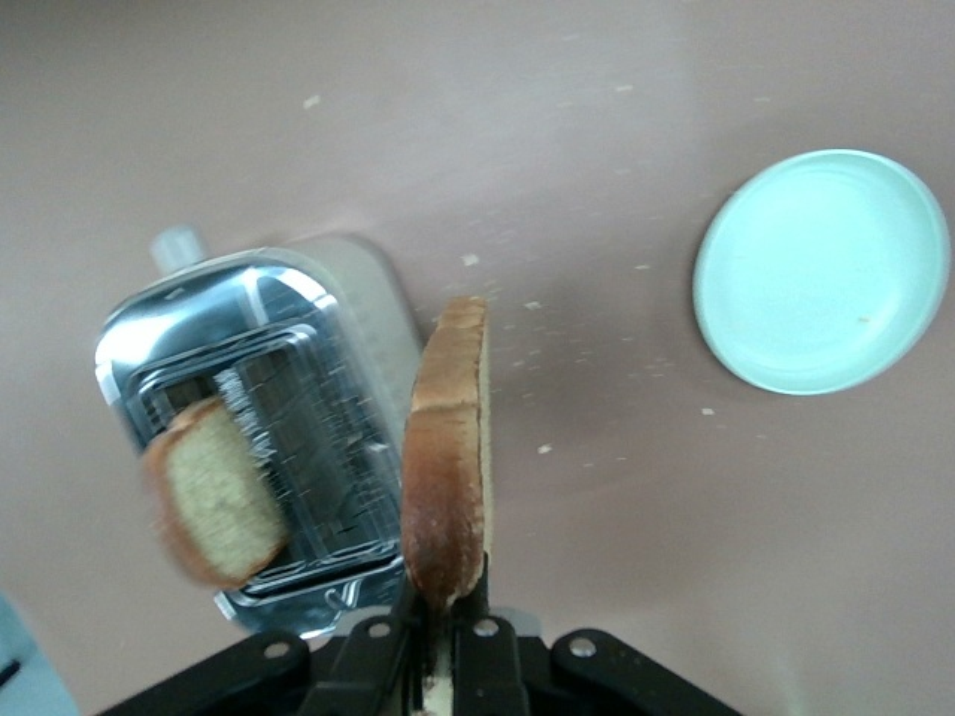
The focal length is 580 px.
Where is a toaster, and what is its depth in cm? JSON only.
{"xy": [303, 319], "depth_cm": 32.0}
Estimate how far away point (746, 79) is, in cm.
44.7
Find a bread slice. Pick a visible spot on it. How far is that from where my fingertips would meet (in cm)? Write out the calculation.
Where the fingertips would meet: pixel (445, 583), depth ≈ 16.4 cm
Bread slice: pixel (220, 525), depth ≈ 33.2 cm
Ahead = object depth − fingertip depth = 33.2 − 16.4 = 16.8 cm
Right of the fingertips ≈ -14.1 cm
Down from the fingertips ≈ 3.1 cm
Total distance = √(ahead² + right² + down²) = √(16.8² + (-14.1)² + 3.1²) = 22.2 cm
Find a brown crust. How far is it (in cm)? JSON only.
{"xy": [176, 540], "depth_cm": 31.1}
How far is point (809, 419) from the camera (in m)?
0.52
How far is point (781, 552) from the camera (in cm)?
56.0
